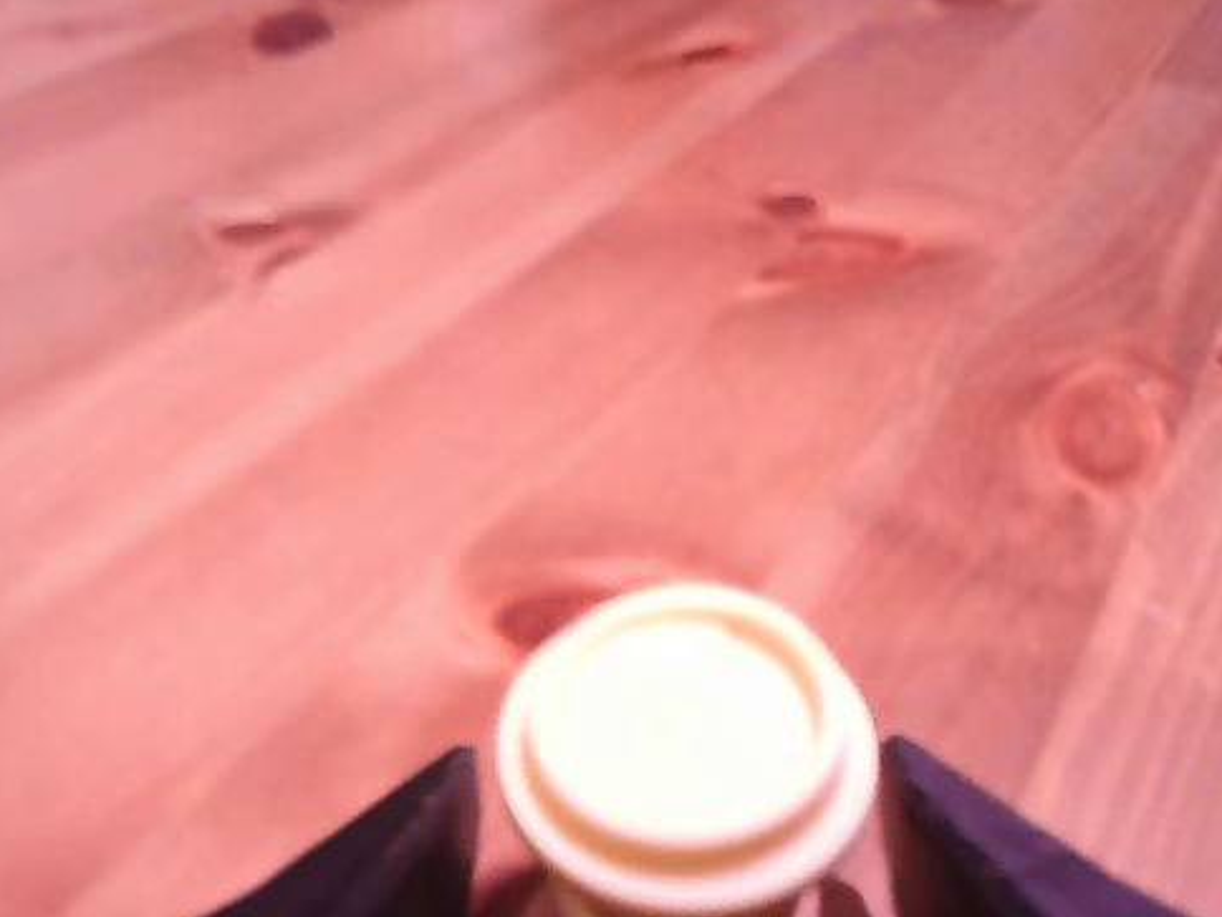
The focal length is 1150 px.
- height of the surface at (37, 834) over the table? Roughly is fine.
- 0.00 m
